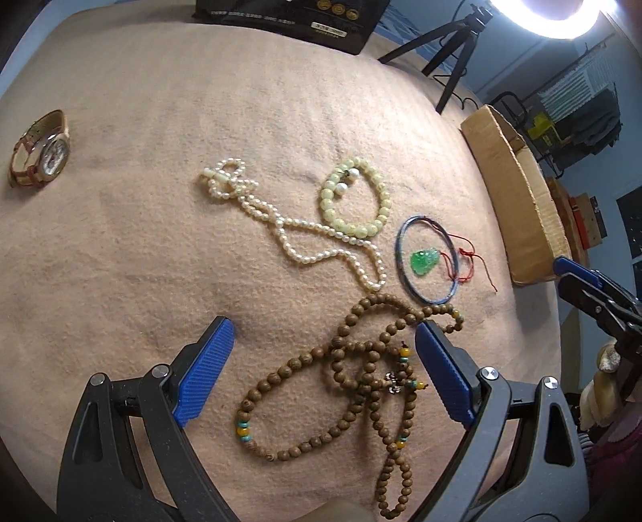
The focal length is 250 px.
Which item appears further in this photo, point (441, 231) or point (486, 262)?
point (486, 262)

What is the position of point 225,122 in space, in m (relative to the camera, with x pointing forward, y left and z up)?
(0.145, 0.067, 0.091)

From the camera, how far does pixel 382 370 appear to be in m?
0.137

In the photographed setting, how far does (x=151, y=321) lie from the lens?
0.096 metres

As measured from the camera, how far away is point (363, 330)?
13.9 cm

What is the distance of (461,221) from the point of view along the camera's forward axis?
0.216m

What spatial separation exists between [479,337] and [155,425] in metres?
0.237

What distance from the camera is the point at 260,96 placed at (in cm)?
16.5

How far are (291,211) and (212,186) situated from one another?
0.050 metres

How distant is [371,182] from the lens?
18.1cm

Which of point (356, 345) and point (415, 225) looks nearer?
point (356, 345)

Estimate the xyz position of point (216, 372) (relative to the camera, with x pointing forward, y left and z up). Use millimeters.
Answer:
(87, 43, -49)

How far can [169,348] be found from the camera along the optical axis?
0.317 feet

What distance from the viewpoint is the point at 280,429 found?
10.5cm

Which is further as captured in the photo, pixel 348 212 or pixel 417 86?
pixel 417 86

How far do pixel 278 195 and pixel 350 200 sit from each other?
5.0 cm

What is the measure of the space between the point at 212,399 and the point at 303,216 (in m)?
0.114
